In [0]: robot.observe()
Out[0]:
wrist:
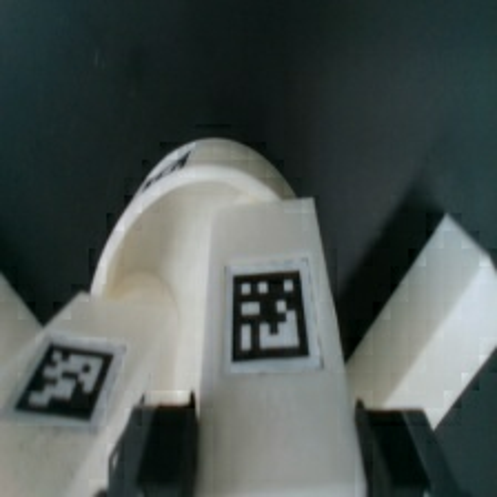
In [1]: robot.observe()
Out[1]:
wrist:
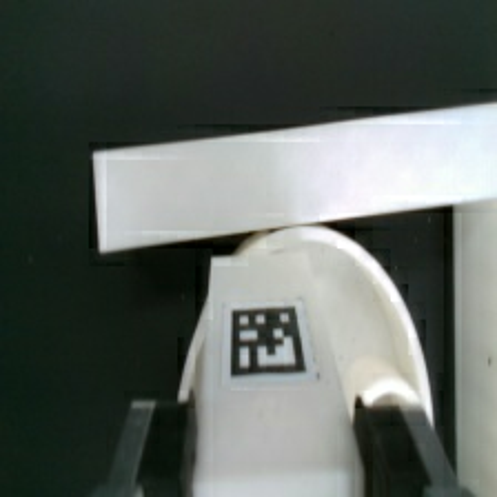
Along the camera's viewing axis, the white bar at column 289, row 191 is 13 cm out.
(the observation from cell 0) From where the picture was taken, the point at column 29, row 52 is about 14 cm away.
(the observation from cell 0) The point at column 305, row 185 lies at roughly 16 cm from the camera.
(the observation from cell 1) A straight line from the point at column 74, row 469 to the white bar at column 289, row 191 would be 12 cm long.
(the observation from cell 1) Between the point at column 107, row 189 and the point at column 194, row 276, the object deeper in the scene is the point at column 194, row 276.
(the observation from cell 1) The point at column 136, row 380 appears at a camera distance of 16 cm.
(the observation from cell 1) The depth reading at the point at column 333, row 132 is 13 cm.
